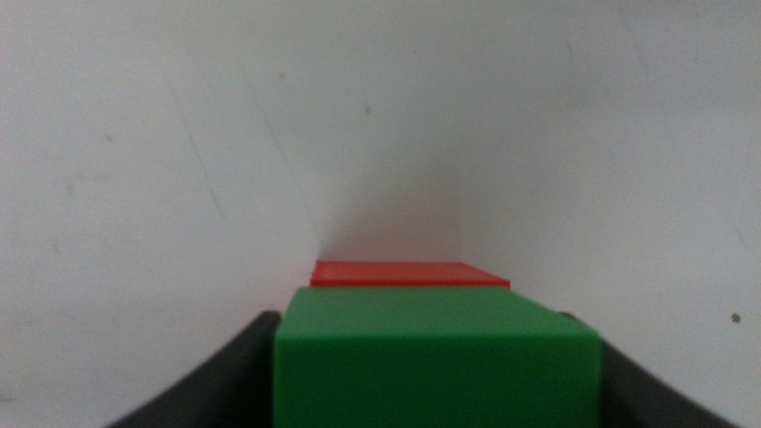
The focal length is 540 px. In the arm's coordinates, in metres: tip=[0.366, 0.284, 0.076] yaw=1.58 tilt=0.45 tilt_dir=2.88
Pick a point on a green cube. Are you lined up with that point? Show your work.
Green cube: pixel (434, 356)
Where the gripper would land: (405, 361)
Gap right in the picture: about -0.001 m
Gap up in the picture: about 0.007 m
Picture right, in the arm's axes = (cos(yaw), sin(yaw)) = (cos(1.58), sin(1.58)) = (-0.009, 1.000)
Picture up, in the arm's axes = (-sin(yaw), cos(yaw)) = (-1.000, -0.009)
Move = gap right * picture right + gap up * picture up = -0.001 * (-0.009, 1.000) + 0.007 * (-1.000, -0.009) = (-0.007, -0.001) m
Target = tip + move = (0.366, 0.284) + (-0.007, -0.001) = (0.359, 0.283) m
Distance to move = sqrt((-0.007)^2 + (-0.001)^2) = 0.007 m
Lined up (within 0.02 m)? 0.007 < 0.02, so yes
